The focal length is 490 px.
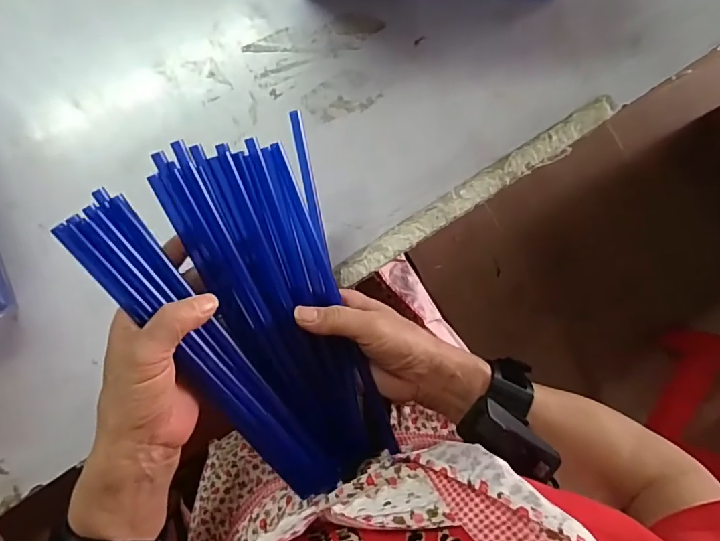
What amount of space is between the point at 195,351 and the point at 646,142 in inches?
51.19

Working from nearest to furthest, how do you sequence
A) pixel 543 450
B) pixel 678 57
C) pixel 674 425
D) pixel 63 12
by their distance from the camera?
pixel 543 450 < pixel 63 12 < pixel 678 57 < pixel 674 425

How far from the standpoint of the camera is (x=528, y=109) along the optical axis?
1.489 ft

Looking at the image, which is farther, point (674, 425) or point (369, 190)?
point (674, 425)

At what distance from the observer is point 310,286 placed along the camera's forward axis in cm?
35.3

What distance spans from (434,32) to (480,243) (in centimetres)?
76.9

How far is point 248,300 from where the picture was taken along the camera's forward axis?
0.333 metres

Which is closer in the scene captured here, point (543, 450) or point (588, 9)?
point (543, 450)

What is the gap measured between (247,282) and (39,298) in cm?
20.8

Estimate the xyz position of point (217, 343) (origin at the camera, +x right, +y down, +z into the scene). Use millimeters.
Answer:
(-95, 49, 326)

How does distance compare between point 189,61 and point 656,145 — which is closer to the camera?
point 189,61

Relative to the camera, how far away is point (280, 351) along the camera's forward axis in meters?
0.343

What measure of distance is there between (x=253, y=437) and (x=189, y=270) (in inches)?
4.88

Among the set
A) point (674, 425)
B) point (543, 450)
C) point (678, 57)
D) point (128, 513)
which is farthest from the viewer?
point (674, 425)

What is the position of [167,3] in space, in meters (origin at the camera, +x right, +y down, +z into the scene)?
(-0.172, -0.239, 0.439)

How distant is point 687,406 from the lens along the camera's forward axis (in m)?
1.152

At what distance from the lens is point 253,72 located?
438mm

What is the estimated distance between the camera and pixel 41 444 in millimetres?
405

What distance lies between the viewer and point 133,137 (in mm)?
426

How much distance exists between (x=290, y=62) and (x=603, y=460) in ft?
1.349

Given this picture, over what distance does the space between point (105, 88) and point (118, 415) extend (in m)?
0.293

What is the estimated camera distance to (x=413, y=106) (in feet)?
1.471

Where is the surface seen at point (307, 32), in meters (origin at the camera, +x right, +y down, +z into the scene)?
(-0.048, -0.216, 0.446)
